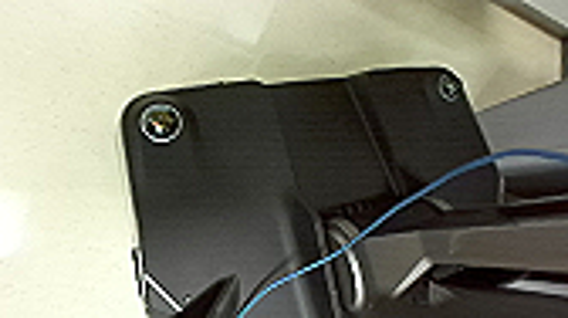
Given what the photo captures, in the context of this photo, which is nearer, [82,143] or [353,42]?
[82,143]

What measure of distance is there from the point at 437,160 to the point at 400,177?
0.299 ft

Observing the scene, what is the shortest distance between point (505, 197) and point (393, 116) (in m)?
0.35

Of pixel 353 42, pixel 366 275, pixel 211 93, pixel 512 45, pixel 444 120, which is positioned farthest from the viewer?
pixel 512 45

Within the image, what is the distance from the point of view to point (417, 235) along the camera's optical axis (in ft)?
1.02

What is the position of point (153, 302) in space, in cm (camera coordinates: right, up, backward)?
(-15.9, -17.6, -37.6)

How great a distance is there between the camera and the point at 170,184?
0.41 m

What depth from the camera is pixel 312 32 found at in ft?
2.89

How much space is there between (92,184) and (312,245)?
49.5 cm

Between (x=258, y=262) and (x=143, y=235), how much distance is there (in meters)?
0.15

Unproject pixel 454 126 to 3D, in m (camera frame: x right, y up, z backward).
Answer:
(0.328, 0.061, -0.588)

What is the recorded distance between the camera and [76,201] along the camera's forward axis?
0.62 m

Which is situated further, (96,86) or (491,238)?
(96,86)

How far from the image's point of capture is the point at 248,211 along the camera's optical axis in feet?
1.40

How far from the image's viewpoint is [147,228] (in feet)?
1.29

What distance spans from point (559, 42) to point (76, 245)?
171.3 cm

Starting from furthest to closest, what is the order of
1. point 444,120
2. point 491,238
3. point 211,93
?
point 444,120, point 211,93, point 491,238

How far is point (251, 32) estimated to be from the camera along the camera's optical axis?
820mm

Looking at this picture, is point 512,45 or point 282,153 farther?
point 512,45

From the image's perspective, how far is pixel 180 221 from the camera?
40.5 cm

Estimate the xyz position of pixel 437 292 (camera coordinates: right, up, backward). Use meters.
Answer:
(0.139, -0.121, -0.277)

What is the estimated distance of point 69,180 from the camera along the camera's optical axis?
0.62m

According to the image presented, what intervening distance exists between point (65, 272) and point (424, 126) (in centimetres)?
73.0
